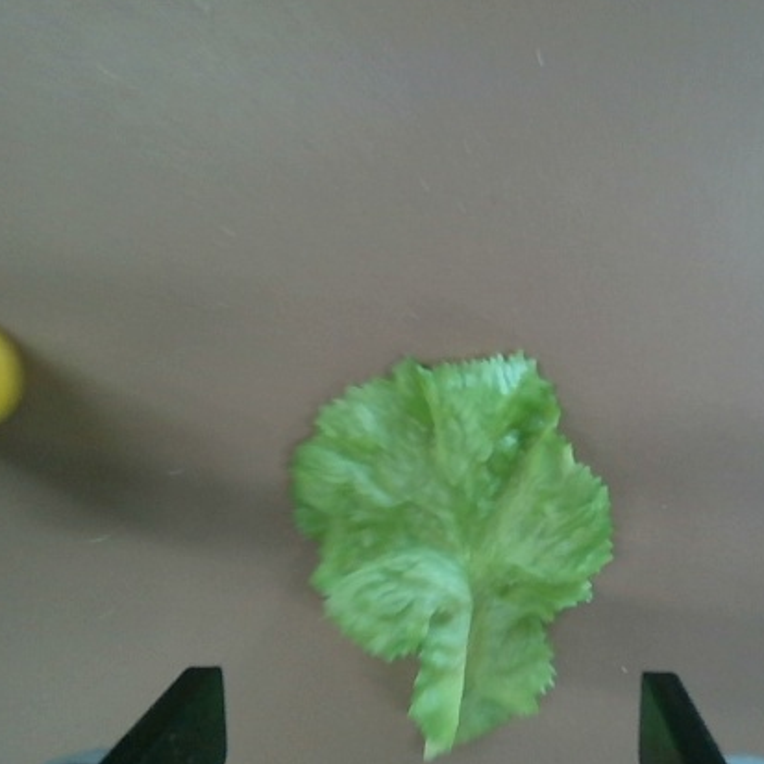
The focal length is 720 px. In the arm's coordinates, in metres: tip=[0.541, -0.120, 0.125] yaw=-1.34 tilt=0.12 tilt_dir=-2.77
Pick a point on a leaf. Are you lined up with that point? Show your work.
Leaf: at (454, 537)
Going straight down, the gripper lands at: (449, 518)
Gap right in the image ≈ 0.002 m
Gap up in the image ≈ -0.008 m
Image right, in the arm's axes = (cos(yaw), sin(yaw)) = (cos(-1.34), sin(-1.34)) = (0.229, -0.973)
Image up, in the arm's axes = (-sin(yaw), cos(yaw)) = (0.973, 0.229)
Move = gap right × image right + gap up × image up = 0.002 × (0.229, -0.973) + (-0.008) × (0.973, 0.229) = (-0.007, -0.004) m
Goal = tip + move = (0.541, -0.120) + (-0.007, -0.004) = (0.534, -0.124) m
Distance to move = √((-0.007)² + (-0.004)²) = 0.008 m
Lined up (within 0.02 m)? 0.008 < 0.02, so yes
